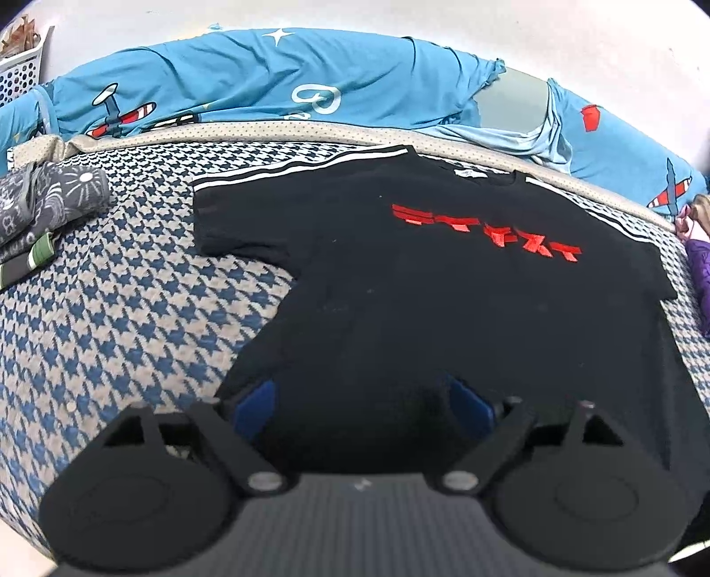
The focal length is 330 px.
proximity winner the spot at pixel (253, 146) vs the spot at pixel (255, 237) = The spot at pixel (255, 237)
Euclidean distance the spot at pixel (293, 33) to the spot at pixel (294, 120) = 0.157 m
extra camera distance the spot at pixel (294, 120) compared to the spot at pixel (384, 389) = 0.252 m
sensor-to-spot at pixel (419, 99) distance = 0.426 m
